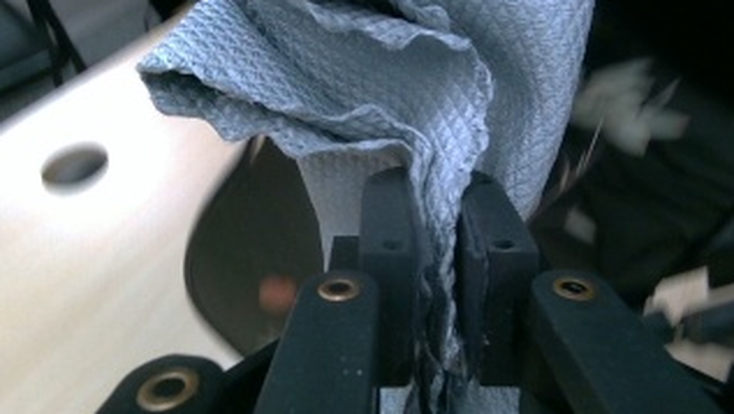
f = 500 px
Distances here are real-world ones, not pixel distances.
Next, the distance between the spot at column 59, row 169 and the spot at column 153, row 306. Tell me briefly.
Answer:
Approximately 6.0 in.
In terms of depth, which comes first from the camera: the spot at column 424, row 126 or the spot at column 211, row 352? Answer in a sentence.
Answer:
The spot at column 424, row 126 is the nearer one.
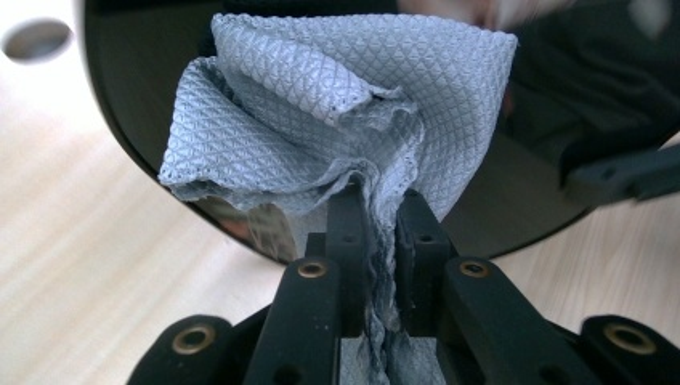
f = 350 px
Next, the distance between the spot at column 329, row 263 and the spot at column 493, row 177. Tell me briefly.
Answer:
Approximately 4.3 in.
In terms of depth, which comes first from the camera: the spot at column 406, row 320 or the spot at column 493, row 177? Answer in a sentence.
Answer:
The spot at column 406, row 320 is the nearer one.
